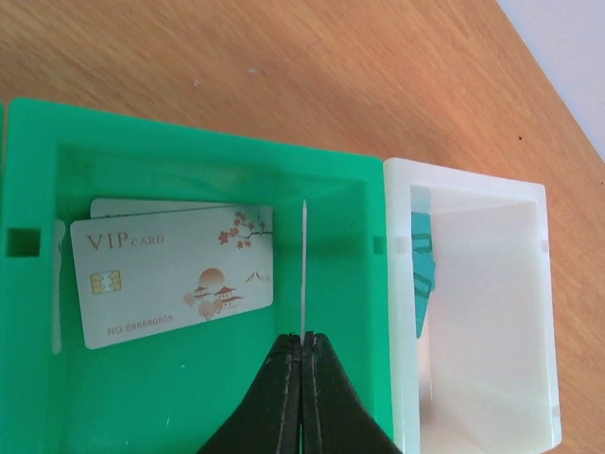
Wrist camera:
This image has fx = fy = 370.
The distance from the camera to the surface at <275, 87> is 217 millimeters.
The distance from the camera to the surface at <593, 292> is 395 millimeters.
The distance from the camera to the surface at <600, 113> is 395 millimeters.
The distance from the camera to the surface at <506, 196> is 191 millimeters.
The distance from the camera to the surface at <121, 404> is 159 millimeters.
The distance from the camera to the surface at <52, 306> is 90 millimeters.
